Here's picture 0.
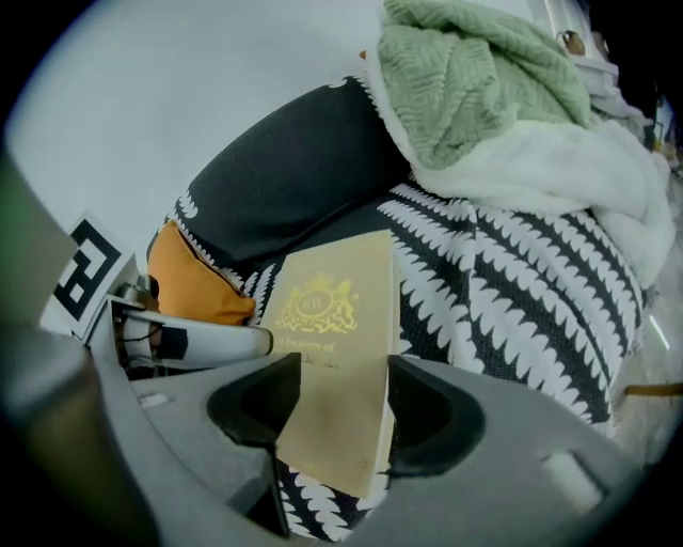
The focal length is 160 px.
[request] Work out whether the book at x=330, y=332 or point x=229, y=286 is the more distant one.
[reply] Point x=229, y=286
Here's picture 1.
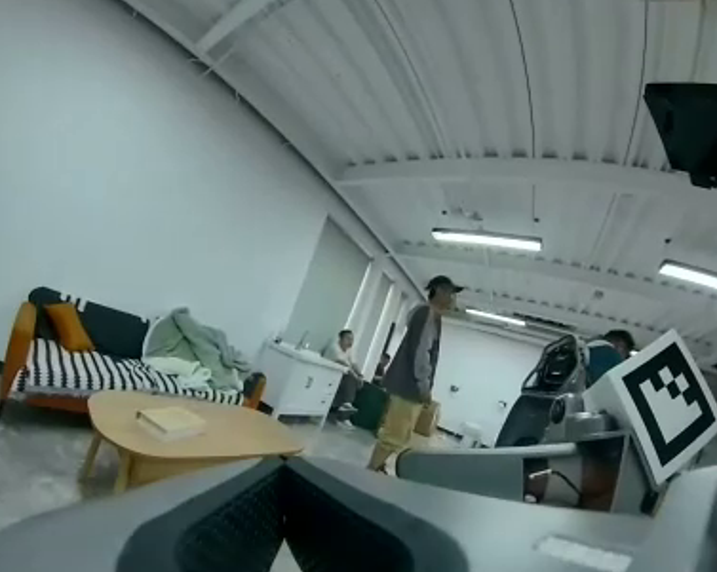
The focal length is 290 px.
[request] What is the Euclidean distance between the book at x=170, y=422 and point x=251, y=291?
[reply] Around 2045 millimeters
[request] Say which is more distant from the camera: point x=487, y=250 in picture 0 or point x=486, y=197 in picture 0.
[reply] Point x=486, y=197 in picture 0
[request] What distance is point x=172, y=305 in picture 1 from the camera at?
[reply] Around 1968 millimeters
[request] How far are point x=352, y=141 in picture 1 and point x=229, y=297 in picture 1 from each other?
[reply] Around 2049 millimeters
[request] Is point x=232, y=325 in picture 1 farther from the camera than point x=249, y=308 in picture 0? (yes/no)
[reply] Yes
